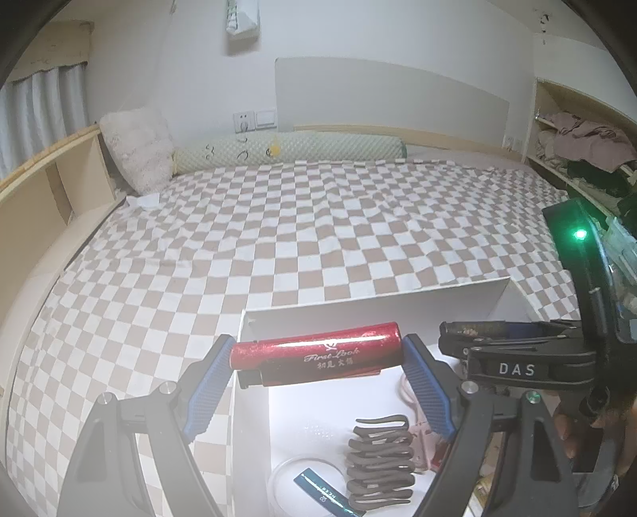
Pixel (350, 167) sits 29.7 inches from the camera.
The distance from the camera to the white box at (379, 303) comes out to 8.8 inches.
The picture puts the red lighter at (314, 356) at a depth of 4.2 inches.
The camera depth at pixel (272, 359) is 4.2 inches.
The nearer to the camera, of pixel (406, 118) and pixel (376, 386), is pixel (376, 386).
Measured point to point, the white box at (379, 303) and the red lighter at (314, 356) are 5.2 inches apart.
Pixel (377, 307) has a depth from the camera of 8.9 inches.
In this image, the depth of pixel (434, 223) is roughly 20.1 inches.
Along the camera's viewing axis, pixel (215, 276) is 15.7 inches out.
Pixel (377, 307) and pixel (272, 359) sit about 5.7 inches from each other.
